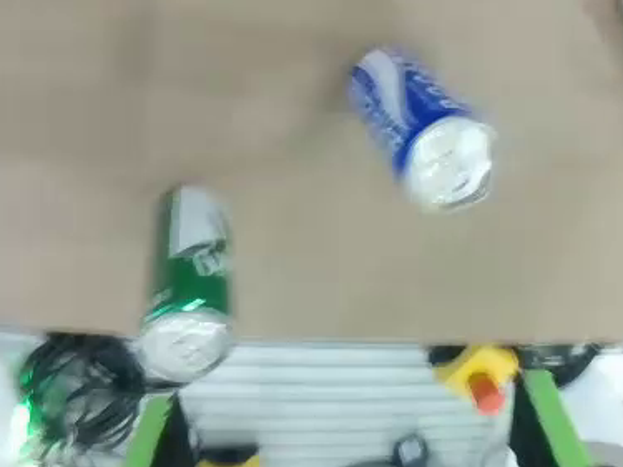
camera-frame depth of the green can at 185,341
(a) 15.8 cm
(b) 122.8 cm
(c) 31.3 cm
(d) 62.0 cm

(c)

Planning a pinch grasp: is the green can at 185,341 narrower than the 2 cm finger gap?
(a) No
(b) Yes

(a)

